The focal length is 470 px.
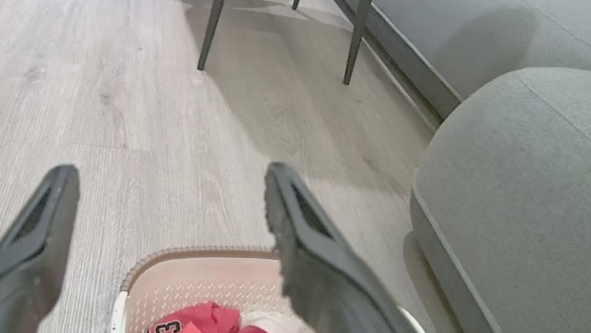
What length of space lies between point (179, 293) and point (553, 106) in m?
0.501

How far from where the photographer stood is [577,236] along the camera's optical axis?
1.810 ft

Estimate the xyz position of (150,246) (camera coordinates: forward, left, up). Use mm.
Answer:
(678, 215, -121)

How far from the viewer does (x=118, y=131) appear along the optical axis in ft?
2.755

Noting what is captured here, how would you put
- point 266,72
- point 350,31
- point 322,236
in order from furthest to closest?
1. point 350,31
2. point 266,72
3. point 322,236

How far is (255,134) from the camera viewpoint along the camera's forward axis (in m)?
0.973

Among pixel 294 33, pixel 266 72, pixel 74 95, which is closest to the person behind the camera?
pixel 74 95

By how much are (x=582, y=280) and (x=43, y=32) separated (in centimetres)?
109.5

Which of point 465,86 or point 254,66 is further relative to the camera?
point 254,66

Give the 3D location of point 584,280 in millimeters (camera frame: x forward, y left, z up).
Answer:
(535, -278, -109)

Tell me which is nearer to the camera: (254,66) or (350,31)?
(254,66)

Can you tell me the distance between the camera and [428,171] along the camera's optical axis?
0.755 meters

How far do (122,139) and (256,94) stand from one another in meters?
0.366

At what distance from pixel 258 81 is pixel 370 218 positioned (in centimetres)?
44.3

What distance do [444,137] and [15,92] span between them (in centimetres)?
77.5

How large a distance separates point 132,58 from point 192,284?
2.273 ft

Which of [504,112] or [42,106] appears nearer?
[504,112]

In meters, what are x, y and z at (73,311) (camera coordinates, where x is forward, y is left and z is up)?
(0.562, 0.278, -0.187)

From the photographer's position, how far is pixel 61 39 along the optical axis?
1.010 metres

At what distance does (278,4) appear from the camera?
155.4cm

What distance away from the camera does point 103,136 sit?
81.4 centimetres

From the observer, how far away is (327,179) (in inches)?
36.68

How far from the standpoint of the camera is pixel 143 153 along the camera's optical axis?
818mm
